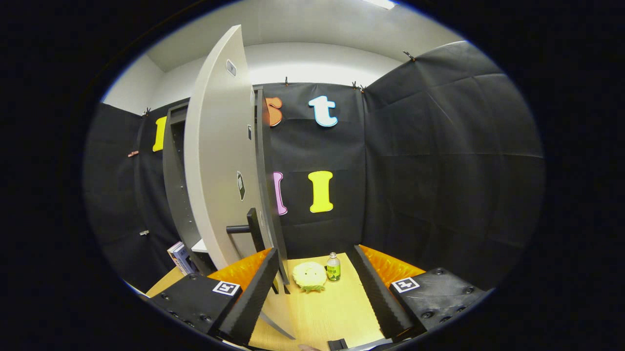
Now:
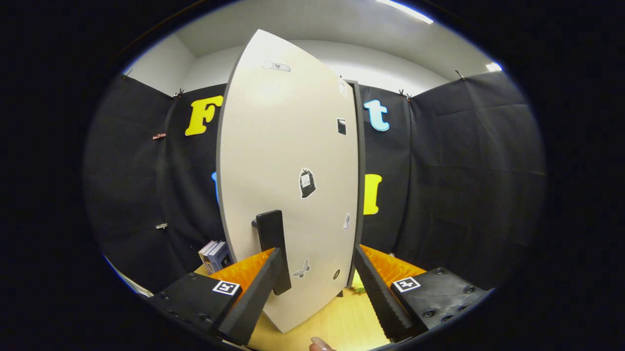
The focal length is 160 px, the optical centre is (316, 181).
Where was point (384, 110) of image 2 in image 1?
[331, 105]
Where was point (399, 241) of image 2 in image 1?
[364, 238]
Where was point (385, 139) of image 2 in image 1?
[336, 134]
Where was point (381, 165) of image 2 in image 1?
[331, 161]
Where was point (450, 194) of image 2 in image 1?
[408, 185]
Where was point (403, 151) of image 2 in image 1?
[356, 144]
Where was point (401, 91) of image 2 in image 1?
[354, 83]
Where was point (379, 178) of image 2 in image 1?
[329, 174]
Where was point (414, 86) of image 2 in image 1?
[371, 76]
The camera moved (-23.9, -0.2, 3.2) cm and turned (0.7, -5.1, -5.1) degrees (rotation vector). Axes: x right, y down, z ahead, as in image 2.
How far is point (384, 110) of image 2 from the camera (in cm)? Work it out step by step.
In image 1: (331, 105)
Lens distortion: too large to triangulate
Depth by eye ≈ 100.8 cm
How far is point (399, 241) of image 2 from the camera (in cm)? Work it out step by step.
In image 1: (364, 238)
Lens distortion: too large to triangulate
Depth by eye ≈ 111.7 cm
